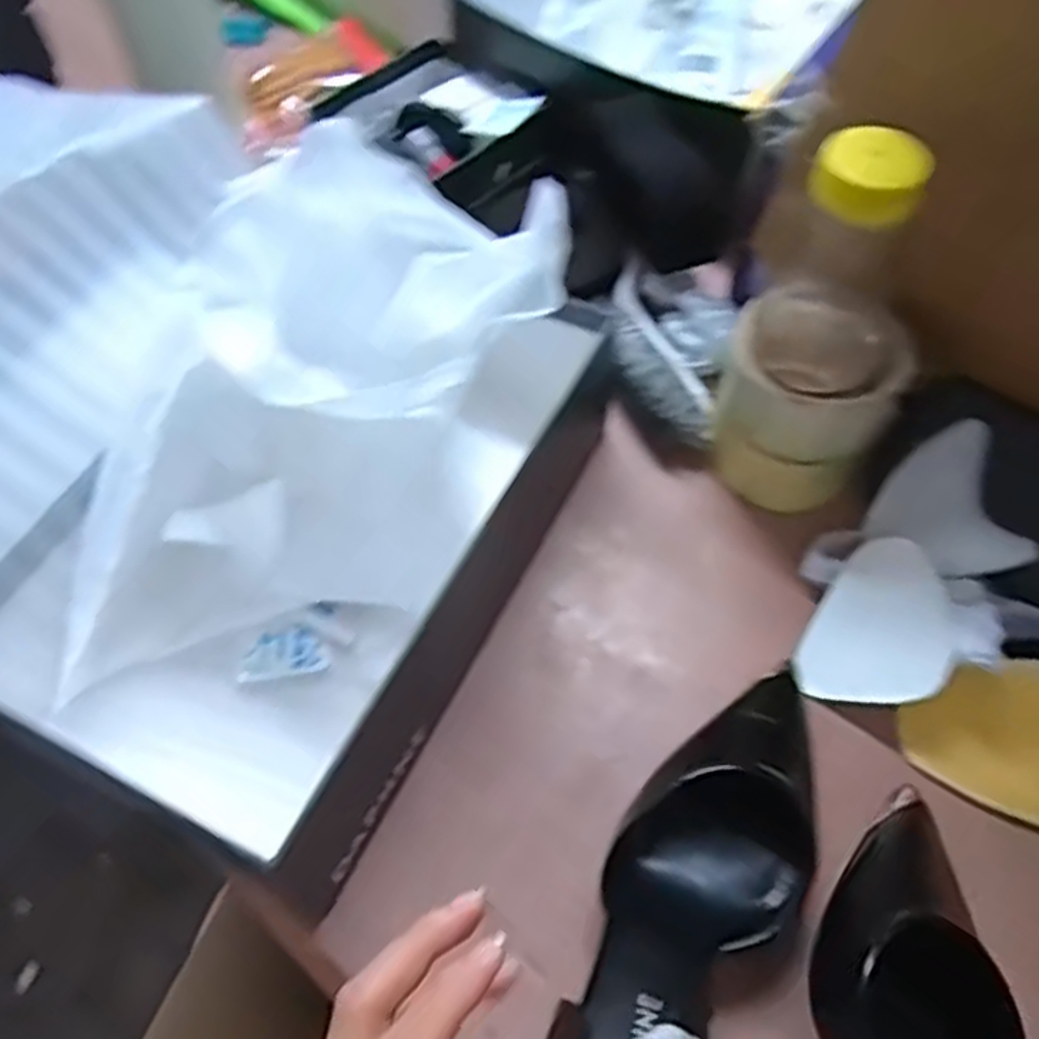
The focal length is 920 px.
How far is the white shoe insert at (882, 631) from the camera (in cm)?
43.6
